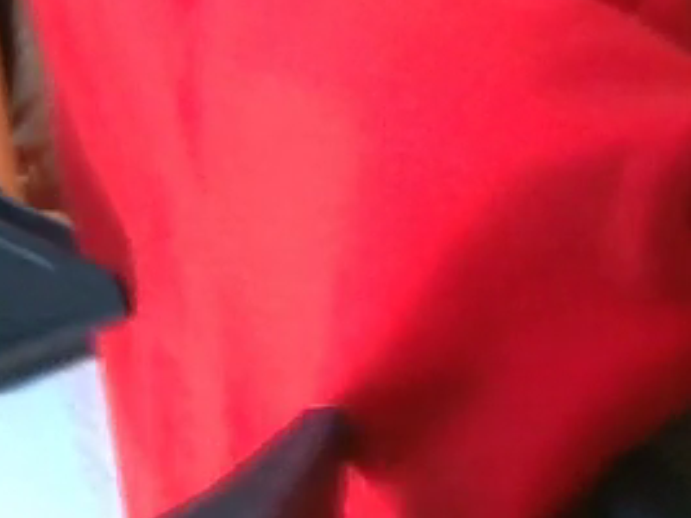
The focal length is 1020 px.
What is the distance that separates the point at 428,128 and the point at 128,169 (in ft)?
0.435

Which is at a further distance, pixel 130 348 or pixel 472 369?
pixel 130 348

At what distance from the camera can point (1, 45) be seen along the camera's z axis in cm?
52.8

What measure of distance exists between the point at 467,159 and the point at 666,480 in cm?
4.3

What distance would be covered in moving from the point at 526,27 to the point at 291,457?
0.188ft

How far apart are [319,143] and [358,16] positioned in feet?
0.061

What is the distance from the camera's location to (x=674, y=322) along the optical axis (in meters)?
0.103

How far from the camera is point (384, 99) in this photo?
0.428 feet

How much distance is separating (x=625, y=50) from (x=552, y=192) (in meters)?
0.017

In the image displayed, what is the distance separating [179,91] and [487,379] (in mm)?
112

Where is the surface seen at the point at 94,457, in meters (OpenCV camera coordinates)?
(-0.149, 0.119, 0.624)

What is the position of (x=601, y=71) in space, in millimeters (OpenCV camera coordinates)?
(27, -20, 107)

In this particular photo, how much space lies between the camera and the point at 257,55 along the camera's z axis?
6.55 inches

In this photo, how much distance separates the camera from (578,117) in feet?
0.344

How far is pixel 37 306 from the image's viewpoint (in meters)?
0.255

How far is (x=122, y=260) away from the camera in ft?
0.832

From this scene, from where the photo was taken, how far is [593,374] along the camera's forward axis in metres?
0.109

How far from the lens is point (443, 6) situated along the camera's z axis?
0.411ft

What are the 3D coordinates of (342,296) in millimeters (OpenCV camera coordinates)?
(0, 5, 141)
